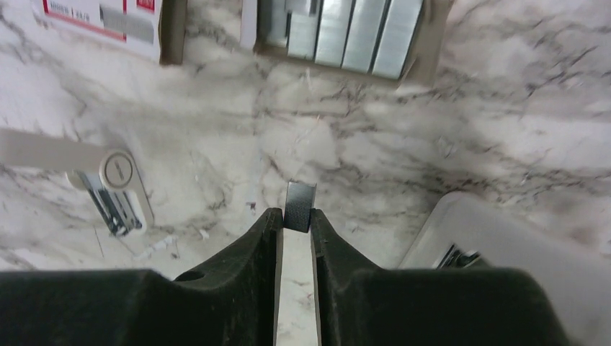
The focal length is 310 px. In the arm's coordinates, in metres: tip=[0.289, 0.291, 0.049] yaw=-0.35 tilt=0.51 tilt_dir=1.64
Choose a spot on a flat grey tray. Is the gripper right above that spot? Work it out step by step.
Flat grey tray: pixel (333, 32)
Spot straight below the gripper: (297, 213)
Gap right in the picture ≈ 0.013 m
Gap up in the picture ≈ 0.079 m
Picture right, in the arm's axes = (cos(yaw), sin(yaw)) = (cos(-0.35), sin(-0.35)) = (0.939, -0.343)
Picture up, in the arm's axes = (-sin(yaw), cos(yaw)) = (0.343, 0.939)
Move = gap right × picture right + gap up × picture up = 0.013 × (0.939, -0.343) + 0.079 × (0.343, 0.939) = (0.039, 0.070) m
Goal = tip + move = (0.289, 0.291) + (0.039, 0.070) = (0.328, 0.361) m
Distance to move = √(0.039² + 0.070²) = 0.080 m
Lined up (within 0.02 m)? 0.080 ≥ 0.02, so no
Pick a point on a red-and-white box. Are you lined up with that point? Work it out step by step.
Red-and-white box: pixel (101, 20)
Spot straight below the gripper: (297, 213)
Gap right in the picture ≈ -0.096 m
Gap up in the picture ≈ 0.086 m
Picture right, in the arm's axes = (cos(yaw), sin(yaw)) = (cos(-0.35), sin(-0.35)) = (0.939, -0.343)
Picture up, in the arm's axes = (-sin(yaw), cos(yaw)) = (0.343, 0.939)
Move = gap right × picture right + gap up × picture up = -0.096 × (0.939, -0.343) + 0.086 × (0.343, 0.939) = (-0.061, 0.114) m
Goal = tip + move = (0.289, 0.291) + (-0.061, 0.114) = (0.228, 0.405) m
Distance to move = √((-0.061)² + 0.114²) = 0.129 m
Lined up (within 0.02 m)? 0.129 ≥ 0.02, so no
